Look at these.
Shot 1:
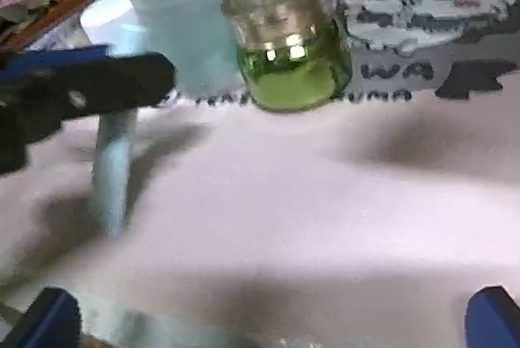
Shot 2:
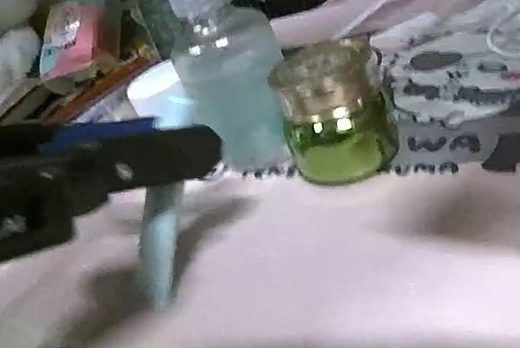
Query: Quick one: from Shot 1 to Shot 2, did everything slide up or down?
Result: down
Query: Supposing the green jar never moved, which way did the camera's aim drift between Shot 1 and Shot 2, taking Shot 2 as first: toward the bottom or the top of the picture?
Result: the bottom
